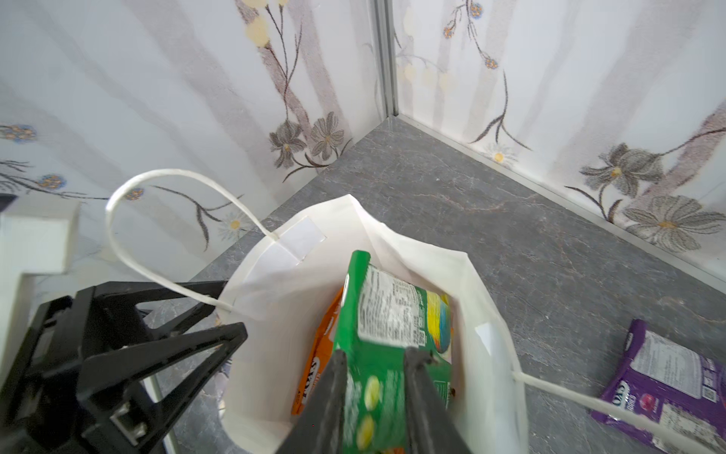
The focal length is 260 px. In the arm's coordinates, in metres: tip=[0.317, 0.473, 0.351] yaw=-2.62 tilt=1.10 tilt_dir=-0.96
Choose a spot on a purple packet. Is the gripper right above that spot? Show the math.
Purple packet: at (667, 377)
Where the gripper would land: (377, 372)
Gap right in the image ≈ 0.313 m
Gap up in the image ≈ 0.019 m
Image right, in the arm's axes = (cos(yaw), sin(yaw)) = (cos(-2.62), sin(-2.62)) = (-0.867, -0.498)
Image up, in the arm's axes = (-sin(yaw), cos(yaw)) = (0.498, -0.867)
Move = gap right × image right + gap up × image up = 0.313 × (-0.867, -0.498) + 0.019 × (0.498, -0.867) = (-0.262, -0.172) m
Target = tip + move = (0.317, 0.473) + (-0.262, -0.172) = (0.055, 0.301) m
Length of the move = √((-0.262)² + (-0.172)²) = 0.313 m
Lined up (within 0.02 m)? 0.313 ≥ 0.02, so no
